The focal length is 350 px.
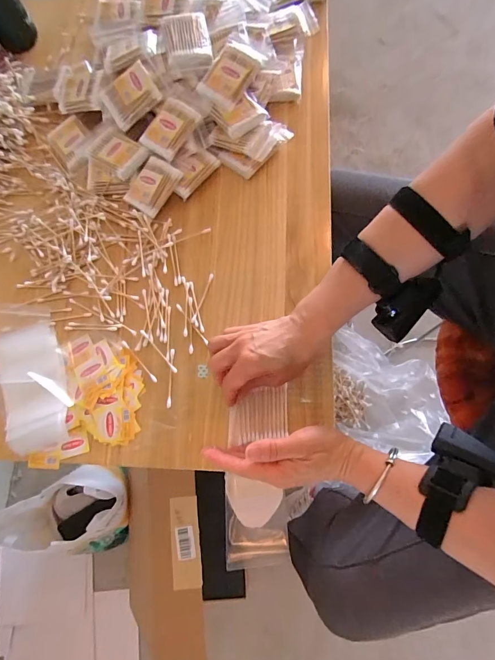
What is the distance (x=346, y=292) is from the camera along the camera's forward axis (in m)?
0.358

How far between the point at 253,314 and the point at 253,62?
33.8 cm

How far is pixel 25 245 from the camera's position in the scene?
0.508 metres

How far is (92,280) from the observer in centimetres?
47.6

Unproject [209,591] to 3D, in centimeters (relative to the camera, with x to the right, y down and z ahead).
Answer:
(-9.1, 62.0, 77.9)

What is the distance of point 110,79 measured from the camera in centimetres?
52.6

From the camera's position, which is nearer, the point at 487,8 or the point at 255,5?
the point at 255,5

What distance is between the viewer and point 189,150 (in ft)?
1.681

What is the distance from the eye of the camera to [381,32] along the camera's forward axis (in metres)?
1.260

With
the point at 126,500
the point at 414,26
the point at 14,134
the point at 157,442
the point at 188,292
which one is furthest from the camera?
the point at 414,26

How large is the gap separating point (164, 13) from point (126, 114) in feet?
0.518

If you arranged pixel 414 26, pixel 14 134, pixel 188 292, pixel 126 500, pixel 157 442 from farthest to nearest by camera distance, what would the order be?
pixel 414 26, pixel 126 500, pixel 14 134, pixel 188 292, pixel 157 442

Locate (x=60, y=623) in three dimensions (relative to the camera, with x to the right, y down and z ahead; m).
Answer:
(-0.544, 0.856, 0.952)

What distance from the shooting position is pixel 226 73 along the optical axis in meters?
0.492

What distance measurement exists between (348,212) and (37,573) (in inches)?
49.43

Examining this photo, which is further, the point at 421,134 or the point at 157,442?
the point at 421,134

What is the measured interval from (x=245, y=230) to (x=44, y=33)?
512 mm

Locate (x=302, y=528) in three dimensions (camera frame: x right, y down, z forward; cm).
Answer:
(10.3, 37.7, 63.3)

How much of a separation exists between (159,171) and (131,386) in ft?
0.981

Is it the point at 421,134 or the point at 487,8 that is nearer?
the point at 421,134

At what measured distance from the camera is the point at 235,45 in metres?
0.498

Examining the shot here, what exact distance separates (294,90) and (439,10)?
1.245m

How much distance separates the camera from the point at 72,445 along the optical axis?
0.422 metres
